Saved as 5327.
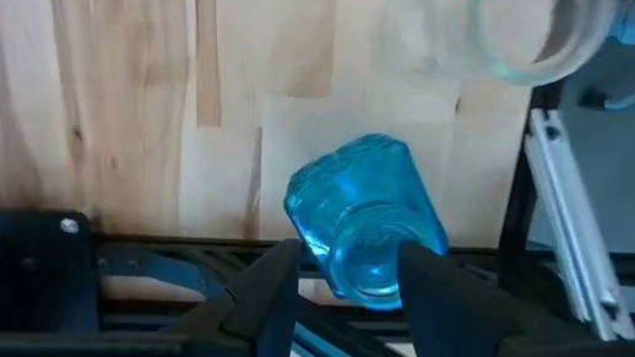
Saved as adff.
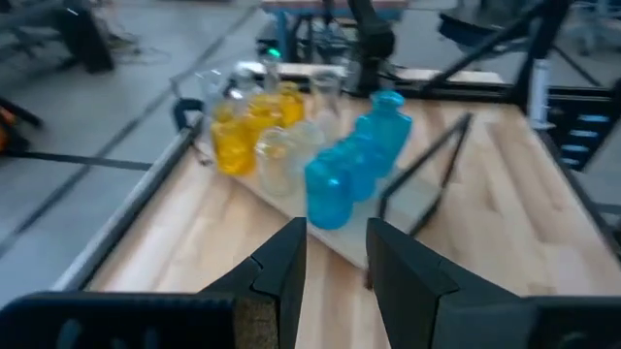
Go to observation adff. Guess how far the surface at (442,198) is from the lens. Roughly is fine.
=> I'd say 51 centimetres.
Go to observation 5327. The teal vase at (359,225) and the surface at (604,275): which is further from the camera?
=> The more distant is the surface at (604,275).
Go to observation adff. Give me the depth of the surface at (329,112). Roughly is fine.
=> The surface at (329,112) sits about 52 centimetres away.
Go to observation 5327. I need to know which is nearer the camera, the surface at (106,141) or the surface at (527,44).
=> Closer: the surface at (527,44)
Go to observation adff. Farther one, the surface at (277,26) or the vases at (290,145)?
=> The surface at (277,26) is deeper.
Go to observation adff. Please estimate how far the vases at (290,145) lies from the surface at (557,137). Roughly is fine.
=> Around 74 centimetres, point to point.
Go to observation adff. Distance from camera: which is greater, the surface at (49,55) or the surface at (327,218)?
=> Looks like the surface at (49,55).
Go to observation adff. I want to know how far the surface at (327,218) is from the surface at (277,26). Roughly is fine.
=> The distance is about 188 centimetres.
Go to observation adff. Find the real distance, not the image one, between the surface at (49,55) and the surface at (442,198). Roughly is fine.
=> Roughly 446 centimetres in a straight line.
